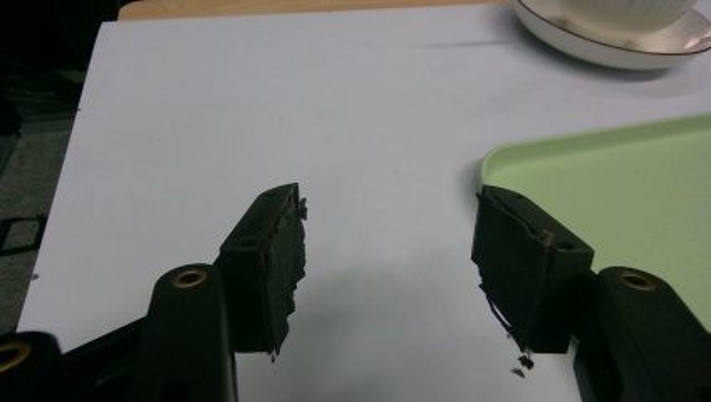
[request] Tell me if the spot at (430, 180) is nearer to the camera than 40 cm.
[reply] yes
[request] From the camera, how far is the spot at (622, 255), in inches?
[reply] Approximately 7.4 in.
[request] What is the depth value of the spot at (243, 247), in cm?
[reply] Roughly 7.5 cm.
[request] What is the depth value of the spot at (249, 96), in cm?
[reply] Roughly 25.7 cm from the viewpoint.
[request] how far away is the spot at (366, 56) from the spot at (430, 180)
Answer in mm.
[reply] It's about 146 mm.
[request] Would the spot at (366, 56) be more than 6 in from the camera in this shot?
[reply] yes
